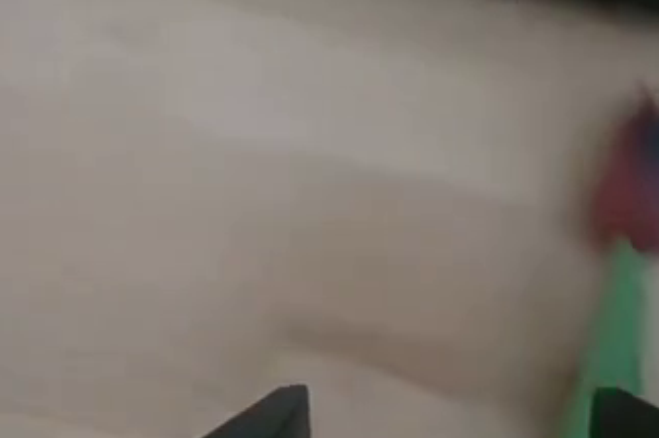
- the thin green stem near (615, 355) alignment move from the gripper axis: Right: 6.2 centimetres, down: 3.8 centimetres.
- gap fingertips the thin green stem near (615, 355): 12.0 centimetres.
